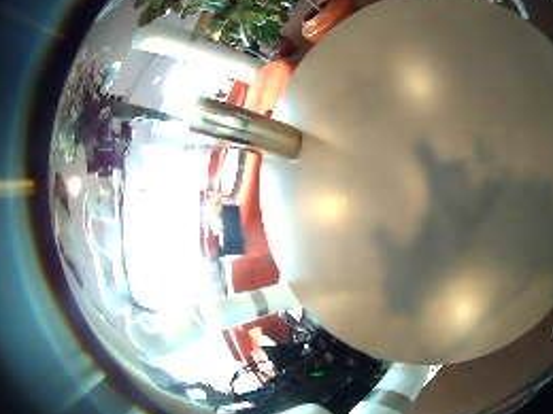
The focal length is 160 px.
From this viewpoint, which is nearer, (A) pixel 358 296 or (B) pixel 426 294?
(B) pixel 426 294

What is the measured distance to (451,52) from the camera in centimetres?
6.1

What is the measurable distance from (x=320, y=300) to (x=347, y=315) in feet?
0.269

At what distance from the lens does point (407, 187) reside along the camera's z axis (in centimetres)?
17.8

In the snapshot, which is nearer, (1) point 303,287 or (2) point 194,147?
(1) point 303,287

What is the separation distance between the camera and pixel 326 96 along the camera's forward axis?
1.066ft

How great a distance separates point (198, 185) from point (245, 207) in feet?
14.301

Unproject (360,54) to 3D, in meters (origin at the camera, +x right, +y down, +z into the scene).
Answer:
(0.161, -0.349, 0.221)

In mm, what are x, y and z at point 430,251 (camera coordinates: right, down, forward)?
(201, 76, 151)

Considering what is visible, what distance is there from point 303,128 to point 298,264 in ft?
1.217

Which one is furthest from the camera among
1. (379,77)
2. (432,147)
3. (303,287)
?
(303,287)

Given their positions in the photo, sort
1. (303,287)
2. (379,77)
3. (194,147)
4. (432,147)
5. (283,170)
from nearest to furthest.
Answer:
(432,147)
(379,77)
(303,287)
(283,170)
(194,147)

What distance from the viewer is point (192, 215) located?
5.014 m

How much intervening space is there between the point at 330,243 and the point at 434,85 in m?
0.354

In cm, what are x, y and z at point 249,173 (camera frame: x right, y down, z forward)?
(-18.7, -22.4, 111.0)

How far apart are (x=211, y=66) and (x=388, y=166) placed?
3.246m

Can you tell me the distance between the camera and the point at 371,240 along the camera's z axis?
0.239 m

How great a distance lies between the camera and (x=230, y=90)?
287.2cm

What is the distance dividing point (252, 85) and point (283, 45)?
36.03 inches

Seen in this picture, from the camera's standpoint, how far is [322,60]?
13.28 inches

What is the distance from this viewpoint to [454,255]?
12.1cm

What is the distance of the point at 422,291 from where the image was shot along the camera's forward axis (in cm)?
15.9

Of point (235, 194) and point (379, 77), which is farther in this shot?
point (235, 194)
